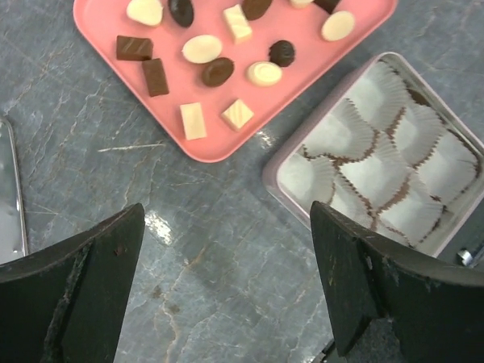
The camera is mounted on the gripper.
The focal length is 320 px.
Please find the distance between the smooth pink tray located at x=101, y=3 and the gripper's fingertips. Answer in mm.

285 mm

